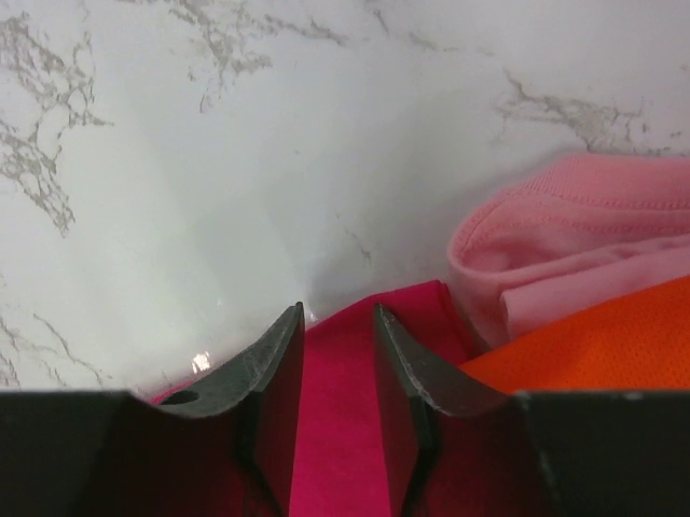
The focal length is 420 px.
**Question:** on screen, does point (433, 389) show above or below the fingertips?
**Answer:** below

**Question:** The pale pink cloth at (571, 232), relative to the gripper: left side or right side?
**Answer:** right

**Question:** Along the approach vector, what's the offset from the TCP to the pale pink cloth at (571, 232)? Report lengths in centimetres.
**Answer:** approx. 0.6 cm

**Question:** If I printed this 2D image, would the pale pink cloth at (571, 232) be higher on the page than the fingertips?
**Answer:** yes

